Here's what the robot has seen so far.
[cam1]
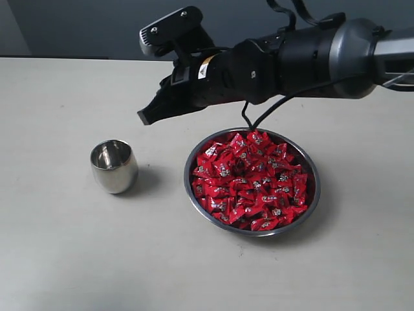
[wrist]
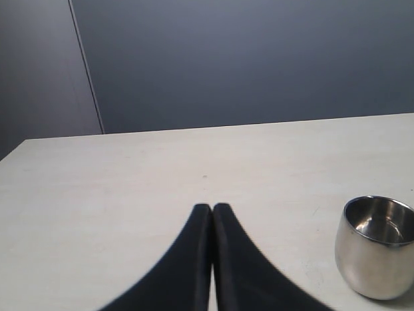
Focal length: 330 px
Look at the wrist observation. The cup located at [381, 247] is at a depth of thirty centimetres.
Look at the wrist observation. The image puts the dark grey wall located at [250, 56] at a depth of ninety centimetres.
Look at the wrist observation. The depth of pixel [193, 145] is sixty-seven centimetres.
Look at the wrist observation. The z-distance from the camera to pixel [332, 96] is ninety-five centimetres.
